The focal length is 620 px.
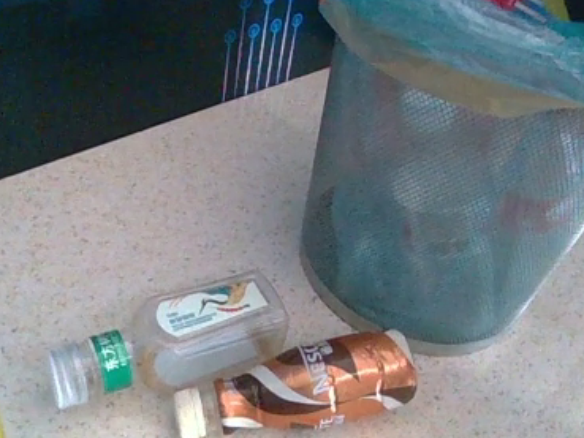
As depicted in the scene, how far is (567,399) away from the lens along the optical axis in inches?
19.76

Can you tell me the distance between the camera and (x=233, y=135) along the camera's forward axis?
27.56 inches

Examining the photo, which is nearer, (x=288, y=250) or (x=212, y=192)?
(x=288, y=250)

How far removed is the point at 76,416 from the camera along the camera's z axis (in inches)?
16.41

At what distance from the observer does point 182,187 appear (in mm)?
615

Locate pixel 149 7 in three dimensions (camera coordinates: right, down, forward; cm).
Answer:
(-13.8, -20.6, 59.1)

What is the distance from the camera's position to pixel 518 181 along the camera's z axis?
397 mm

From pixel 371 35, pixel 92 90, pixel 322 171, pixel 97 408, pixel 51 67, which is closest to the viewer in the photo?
pixel 371 35

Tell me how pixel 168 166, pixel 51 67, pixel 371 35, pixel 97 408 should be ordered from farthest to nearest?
1. pixel 168 166
2. pixel 51 67
3. pixel 97 408
4. pixel 371 35

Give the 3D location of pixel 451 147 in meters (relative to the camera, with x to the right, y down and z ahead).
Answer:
(0.104, -0.046, 0.399)

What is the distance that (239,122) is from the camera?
28.46 inches

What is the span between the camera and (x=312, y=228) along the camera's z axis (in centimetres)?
53.5

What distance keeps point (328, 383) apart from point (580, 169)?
0.21 m

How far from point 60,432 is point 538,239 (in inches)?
13.79

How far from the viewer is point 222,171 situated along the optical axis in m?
0.65

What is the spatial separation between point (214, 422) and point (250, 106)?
0.44 m

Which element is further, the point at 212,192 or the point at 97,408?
the point at 212,192

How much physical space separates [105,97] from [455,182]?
370 mm

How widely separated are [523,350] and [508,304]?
67mm

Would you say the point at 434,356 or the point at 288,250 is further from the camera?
the point at 288,250

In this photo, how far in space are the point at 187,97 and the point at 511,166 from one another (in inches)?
16.32

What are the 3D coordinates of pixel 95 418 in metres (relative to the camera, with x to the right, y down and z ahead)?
(-0.132, 0.134, 0.418)

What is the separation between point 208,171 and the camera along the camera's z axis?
64.1 centimetres
